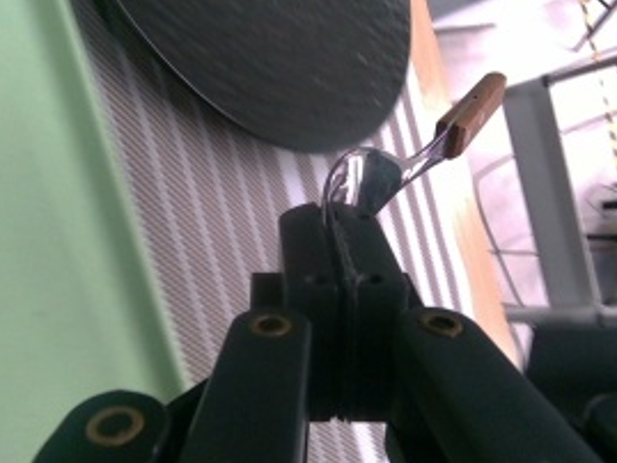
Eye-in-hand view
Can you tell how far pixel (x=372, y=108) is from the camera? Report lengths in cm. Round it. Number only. 26
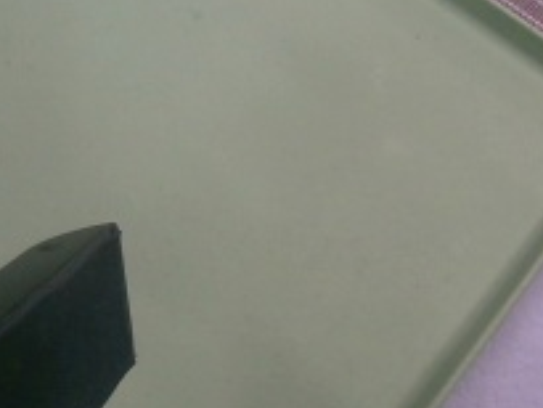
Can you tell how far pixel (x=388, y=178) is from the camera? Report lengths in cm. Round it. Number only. 21
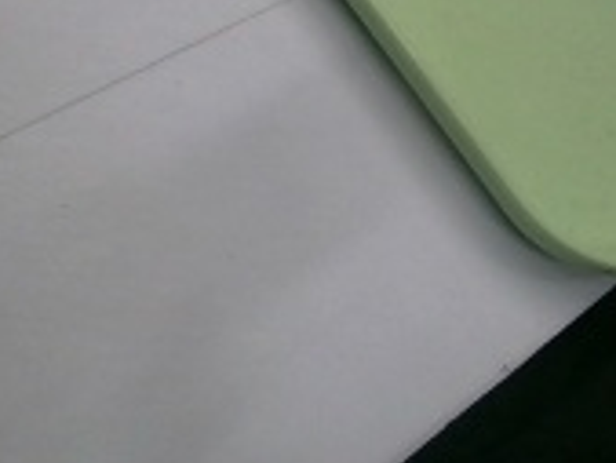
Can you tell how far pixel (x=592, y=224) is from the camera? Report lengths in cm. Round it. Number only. 20
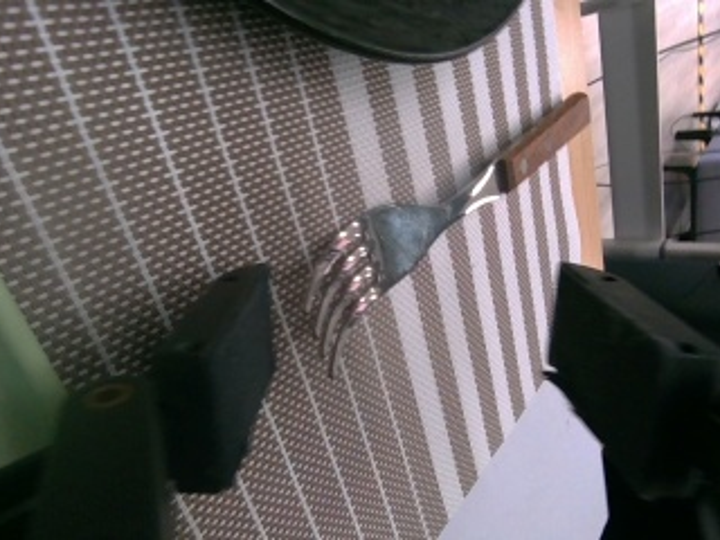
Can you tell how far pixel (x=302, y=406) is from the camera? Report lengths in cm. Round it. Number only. 12
